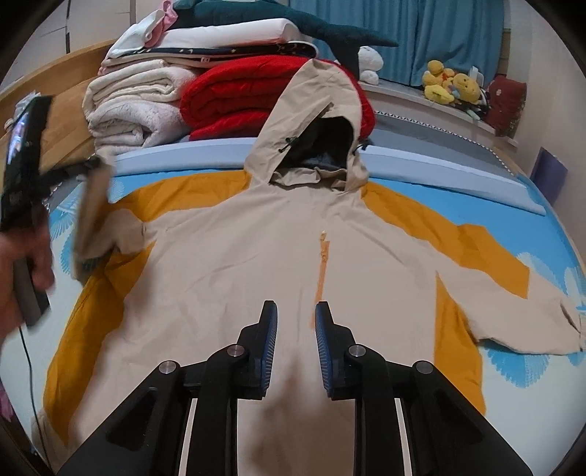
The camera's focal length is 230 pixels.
Range to the spot at pixel (131, 160) in m? Roughly is fine. -> Roughly 0.54 m.
Work out how far the spot at pixel (427, 257) is from the camera's viewpoint. (in m) Roughly is fine. -> Maybe 0.32 m.
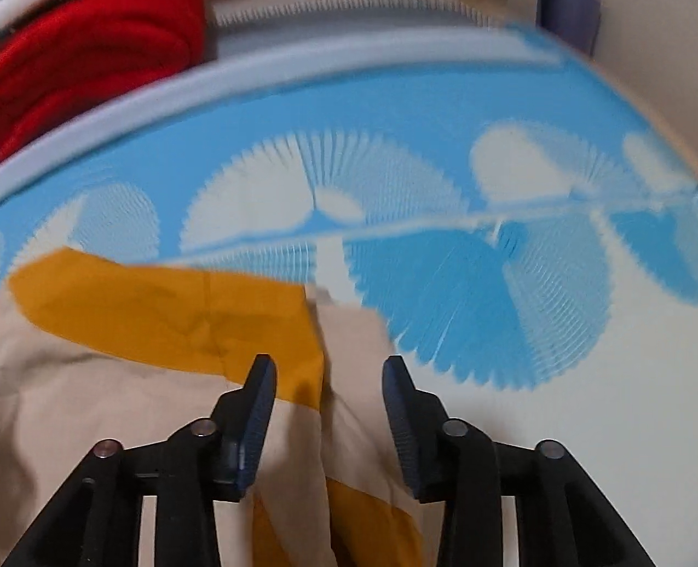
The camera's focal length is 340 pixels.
Range to the spot at pixel (112, 240) in m? Roughly is fine. -> Roughly 0.28 m.
Work out how far the spot at pixel (450, 240) is from the camera's viewpoint. (in m) Roughly is fine. -> Maybe 0.27 m.
